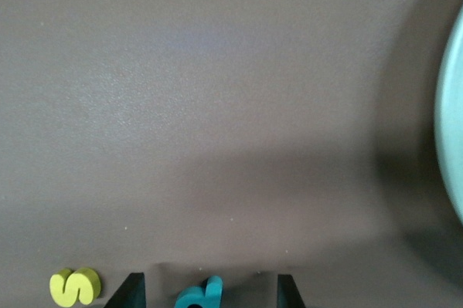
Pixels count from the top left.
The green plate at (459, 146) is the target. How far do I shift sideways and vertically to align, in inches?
4.3 inches right and 3.0 inches up

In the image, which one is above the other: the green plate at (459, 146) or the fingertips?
the green plate at (459, 146)

